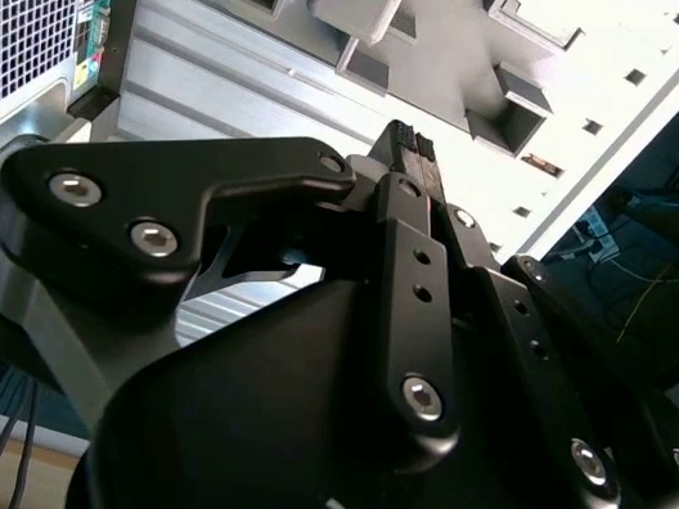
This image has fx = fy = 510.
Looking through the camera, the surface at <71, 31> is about 11 inches away.
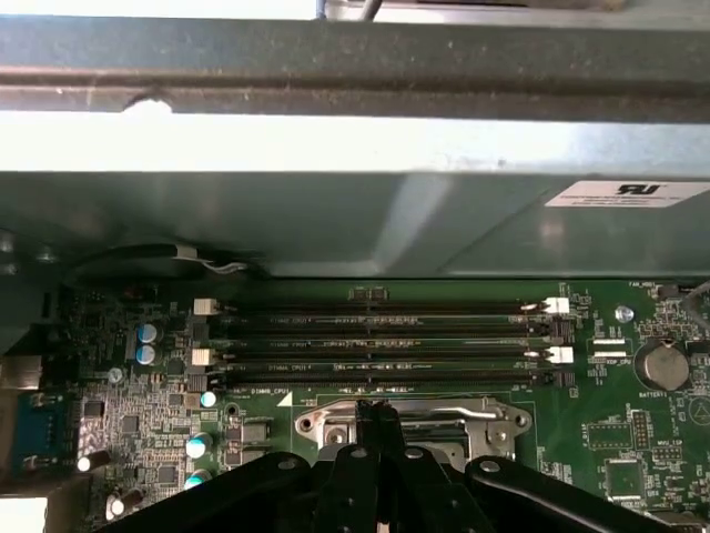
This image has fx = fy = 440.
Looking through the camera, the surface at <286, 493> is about 4 inches away.
